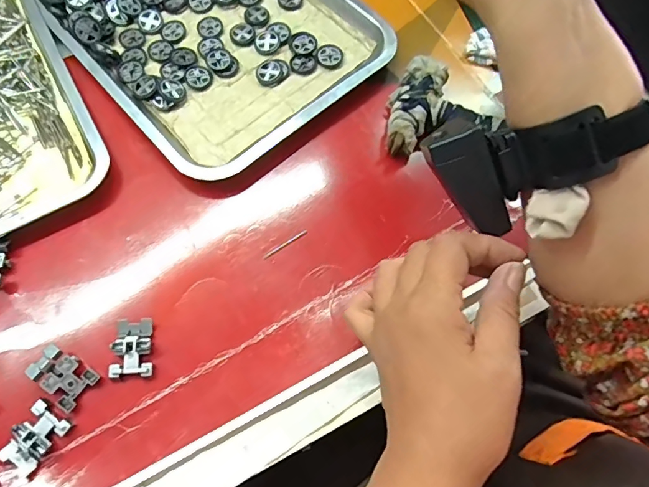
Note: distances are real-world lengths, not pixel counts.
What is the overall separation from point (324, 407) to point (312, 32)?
375 mm

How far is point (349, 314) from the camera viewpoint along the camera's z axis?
1.036 feet

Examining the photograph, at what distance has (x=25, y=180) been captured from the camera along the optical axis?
0.40 meters

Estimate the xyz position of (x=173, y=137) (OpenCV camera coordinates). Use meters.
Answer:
(-0.143, -0.100, 0.420)

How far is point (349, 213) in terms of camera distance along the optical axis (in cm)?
40.8

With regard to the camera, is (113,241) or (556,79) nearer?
(556,79)

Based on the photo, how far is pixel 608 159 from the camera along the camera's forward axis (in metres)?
0.24

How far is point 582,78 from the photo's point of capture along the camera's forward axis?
0.23m

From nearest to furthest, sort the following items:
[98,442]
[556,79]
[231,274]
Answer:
1. [556,79]
2. [98,442]
3. [231,274]

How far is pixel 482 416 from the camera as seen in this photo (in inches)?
9.11

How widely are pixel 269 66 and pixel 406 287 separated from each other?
293 mm

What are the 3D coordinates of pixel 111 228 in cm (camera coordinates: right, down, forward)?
(-18.9, -1.3, 38.7)

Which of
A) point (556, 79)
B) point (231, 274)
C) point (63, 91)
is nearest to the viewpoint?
point (556, 79)

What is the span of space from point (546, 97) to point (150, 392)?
0.32m

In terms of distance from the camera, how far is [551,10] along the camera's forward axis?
0.24m

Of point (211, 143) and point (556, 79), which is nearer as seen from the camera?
point (556, 79)

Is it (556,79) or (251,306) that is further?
(251,306)

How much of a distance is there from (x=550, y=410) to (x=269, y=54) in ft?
1.41

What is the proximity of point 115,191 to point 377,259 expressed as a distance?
244 millimetres

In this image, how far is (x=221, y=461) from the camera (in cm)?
32.4

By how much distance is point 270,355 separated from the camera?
35.3 cm

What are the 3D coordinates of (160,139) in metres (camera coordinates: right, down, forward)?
(-0.150, -0.095, 0.404)

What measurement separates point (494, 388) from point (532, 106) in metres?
0.15
